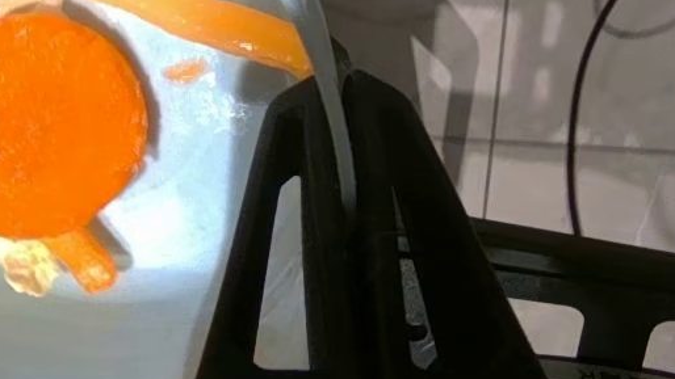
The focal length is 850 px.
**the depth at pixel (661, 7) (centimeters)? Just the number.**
71.3

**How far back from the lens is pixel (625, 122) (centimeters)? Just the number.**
76.3

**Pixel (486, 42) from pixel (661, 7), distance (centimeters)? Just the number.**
14.2

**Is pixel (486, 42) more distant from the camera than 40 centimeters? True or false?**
true

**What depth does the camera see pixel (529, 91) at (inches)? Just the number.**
29.8

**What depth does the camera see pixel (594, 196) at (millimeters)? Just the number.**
799

